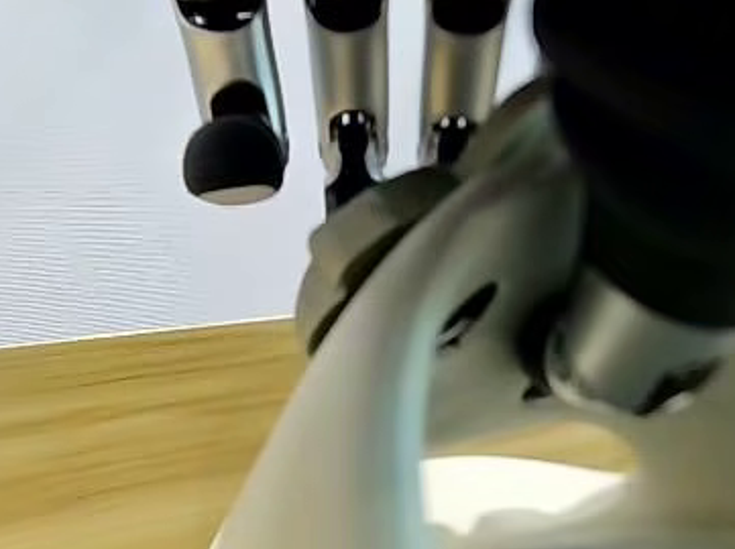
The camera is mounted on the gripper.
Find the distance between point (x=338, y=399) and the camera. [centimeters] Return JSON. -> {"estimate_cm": 7.5}
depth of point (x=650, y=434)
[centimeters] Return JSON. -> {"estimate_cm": 16.0}
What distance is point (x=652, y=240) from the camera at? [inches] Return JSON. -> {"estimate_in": 2.3}
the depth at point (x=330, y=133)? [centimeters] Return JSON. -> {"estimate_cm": 16.3}
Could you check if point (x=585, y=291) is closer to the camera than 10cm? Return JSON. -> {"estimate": true}
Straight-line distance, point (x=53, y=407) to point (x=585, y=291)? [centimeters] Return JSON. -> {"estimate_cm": 11.5}
